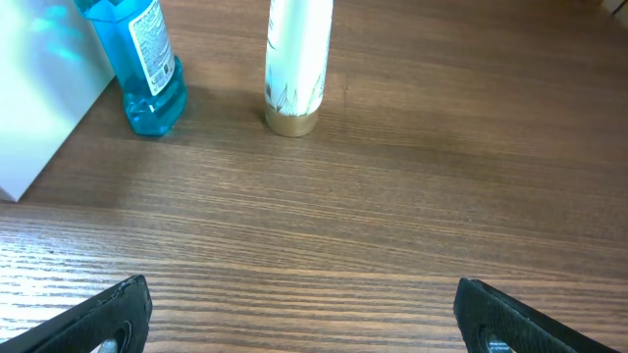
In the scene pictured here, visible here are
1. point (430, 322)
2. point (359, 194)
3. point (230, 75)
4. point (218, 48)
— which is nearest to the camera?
point (430, 322)

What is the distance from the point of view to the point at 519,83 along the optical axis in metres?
0.379

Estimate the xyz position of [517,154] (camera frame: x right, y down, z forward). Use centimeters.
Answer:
(19.9, -2.0, 30.4)

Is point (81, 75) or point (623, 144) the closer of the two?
point (81, 75)

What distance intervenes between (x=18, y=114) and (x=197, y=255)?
14.9 centimetres

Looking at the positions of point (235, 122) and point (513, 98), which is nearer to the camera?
point (235, 122)

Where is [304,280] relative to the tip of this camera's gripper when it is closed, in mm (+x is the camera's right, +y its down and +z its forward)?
(-4, 34, 113)

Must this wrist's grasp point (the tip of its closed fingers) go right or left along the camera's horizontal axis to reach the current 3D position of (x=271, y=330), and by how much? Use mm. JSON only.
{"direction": "left", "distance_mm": 23}

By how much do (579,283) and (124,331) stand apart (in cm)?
28.8

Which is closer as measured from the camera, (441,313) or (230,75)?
(441,313)

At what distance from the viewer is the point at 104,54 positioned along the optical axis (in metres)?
0.279

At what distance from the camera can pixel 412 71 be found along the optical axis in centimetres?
36.7

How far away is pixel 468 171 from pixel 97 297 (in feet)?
0.932

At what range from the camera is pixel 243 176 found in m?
0.251

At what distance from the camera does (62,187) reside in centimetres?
22.7

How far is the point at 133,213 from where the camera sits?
22.1cm

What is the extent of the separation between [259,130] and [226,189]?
0.067 meters

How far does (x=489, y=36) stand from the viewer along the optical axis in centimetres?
44.2

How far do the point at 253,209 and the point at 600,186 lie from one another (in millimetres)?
314

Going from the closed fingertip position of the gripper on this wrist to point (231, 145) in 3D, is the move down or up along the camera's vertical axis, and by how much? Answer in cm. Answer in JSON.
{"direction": "up", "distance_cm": 6.0}

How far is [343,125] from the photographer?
299 millimetres

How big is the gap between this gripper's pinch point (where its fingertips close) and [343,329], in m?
0.116

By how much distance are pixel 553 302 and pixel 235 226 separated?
0.228 m

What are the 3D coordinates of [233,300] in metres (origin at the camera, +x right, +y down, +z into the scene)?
(-0.048, 0.077, 0.195)

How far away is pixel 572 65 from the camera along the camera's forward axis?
1.383 feet

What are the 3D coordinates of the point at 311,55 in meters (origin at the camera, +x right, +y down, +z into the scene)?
(0.000, -0.084, 0.222)

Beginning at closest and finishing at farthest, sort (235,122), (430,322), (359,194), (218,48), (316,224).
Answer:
(430,322)
(316,224)
(359,194)
(235,122)
(218,48)
